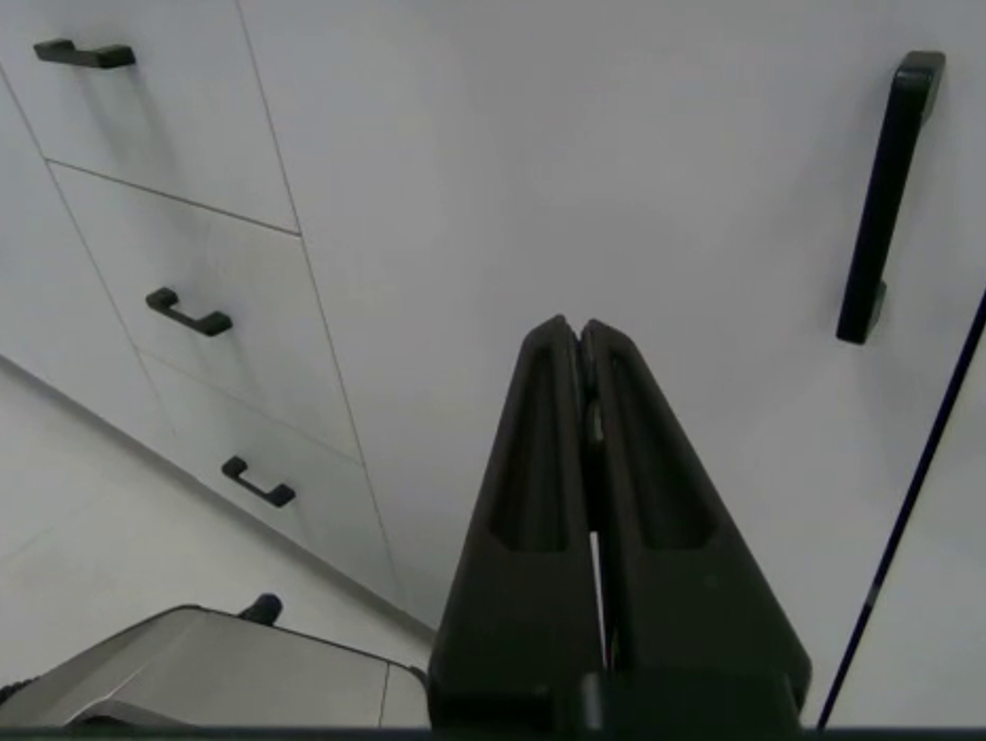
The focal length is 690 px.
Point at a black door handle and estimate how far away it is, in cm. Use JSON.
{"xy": [917, 77], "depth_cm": 20.2}
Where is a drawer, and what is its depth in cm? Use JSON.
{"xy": [168, 244], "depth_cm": 59.6}
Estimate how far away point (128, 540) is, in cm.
94.0
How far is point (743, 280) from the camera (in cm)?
29.6
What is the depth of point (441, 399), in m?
0.48
